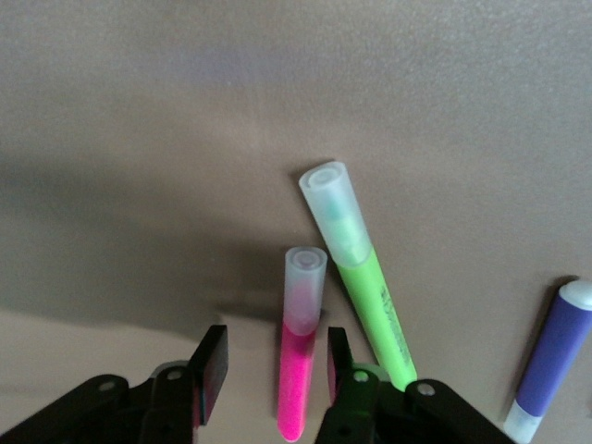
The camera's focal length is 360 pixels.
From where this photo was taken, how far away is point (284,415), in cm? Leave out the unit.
18.2
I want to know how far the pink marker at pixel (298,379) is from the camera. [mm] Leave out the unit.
163
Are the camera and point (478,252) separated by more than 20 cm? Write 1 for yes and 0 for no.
0
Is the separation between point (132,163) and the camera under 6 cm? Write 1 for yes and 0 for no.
0
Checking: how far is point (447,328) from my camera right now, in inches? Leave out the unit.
6.8
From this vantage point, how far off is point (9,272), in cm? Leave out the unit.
14.0
